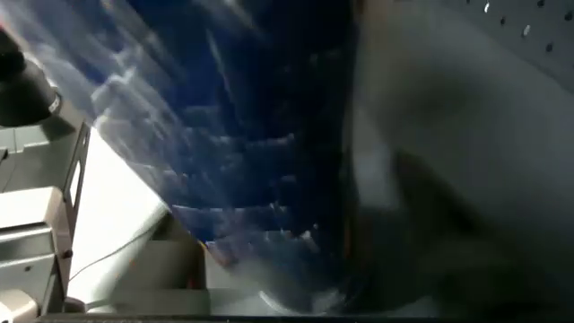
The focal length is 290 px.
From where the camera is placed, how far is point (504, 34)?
0.882 feet

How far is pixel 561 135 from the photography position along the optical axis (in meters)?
0.21

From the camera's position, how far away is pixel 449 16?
1.070 ft

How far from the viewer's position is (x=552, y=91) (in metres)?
0.23

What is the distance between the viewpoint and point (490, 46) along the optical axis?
282 mm

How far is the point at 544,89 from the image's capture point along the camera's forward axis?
0.24 meters

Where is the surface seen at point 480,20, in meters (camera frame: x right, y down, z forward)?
(0.197, -0.143, 0.291)

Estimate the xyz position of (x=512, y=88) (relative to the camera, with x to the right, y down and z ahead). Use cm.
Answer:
(19.9, -6.4, 25.2)

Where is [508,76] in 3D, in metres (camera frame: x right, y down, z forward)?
(0.201, -0.076, 0.260)

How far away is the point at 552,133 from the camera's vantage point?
0.715ft

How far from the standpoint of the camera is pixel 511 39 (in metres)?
0.26

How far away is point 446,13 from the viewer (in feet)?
1.09
